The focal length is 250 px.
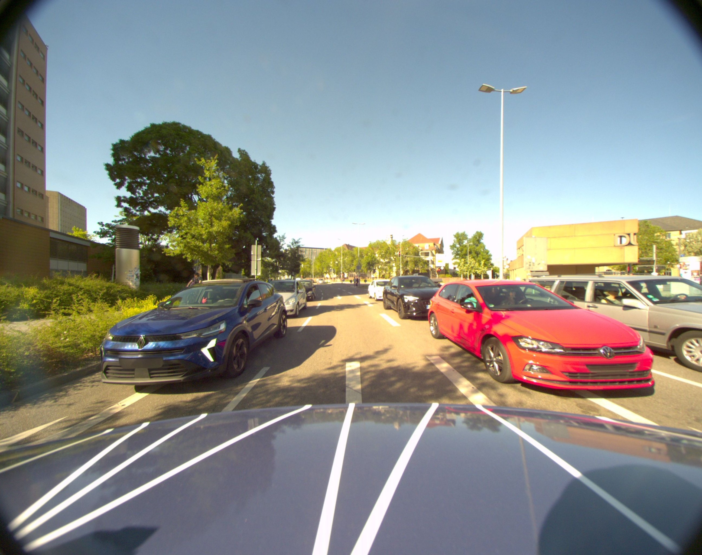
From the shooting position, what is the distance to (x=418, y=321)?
29.7ft

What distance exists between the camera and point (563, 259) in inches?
1141

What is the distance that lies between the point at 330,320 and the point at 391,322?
8.09ft

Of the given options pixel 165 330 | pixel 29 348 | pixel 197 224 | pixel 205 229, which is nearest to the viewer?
pixel 165 330

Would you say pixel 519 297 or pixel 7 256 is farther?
pixel 7 256

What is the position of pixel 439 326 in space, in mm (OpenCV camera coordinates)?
(1954, 1038, 5524)

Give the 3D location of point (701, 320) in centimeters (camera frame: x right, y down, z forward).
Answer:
(524, 60, 371)

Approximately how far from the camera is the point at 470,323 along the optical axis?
4203 mm

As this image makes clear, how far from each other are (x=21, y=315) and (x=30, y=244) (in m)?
12.2

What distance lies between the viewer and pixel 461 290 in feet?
16.5

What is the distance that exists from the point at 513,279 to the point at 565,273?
1516 centimetres

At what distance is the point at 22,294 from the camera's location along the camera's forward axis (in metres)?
8.98

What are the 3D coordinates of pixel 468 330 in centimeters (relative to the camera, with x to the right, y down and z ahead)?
(198, 85, 421)

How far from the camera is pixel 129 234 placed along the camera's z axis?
1308 cm

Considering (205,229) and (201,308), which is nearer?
(201,308)

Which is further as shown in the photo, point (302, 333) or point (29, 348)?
point (302, 333)

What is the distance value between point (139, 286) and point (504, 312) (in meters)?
17.1

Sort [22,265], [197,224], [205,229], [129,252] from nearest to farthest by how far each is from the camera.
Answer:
1. [205,229]
2. [197,224]
3. [129,252]
4. [22,265]

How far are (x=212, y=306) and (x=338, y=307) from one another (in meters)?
9.12

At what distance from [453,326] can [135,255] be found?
16.1 metres

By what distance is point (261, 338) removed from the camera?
5071mm

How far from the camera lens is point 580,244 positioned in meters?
28.3

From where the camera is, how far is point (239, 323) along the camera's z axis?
14.2 ft
